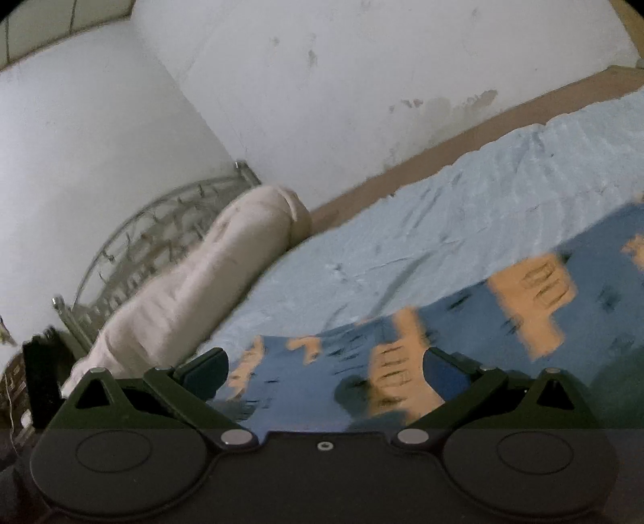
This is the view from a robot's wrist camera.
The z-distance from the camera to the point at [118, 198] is 134.0 cm.
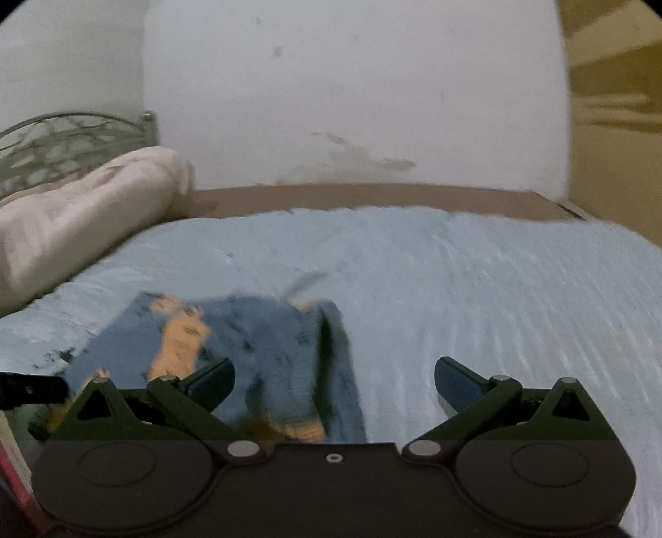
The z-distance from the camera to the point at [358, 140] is 126.8 cm.
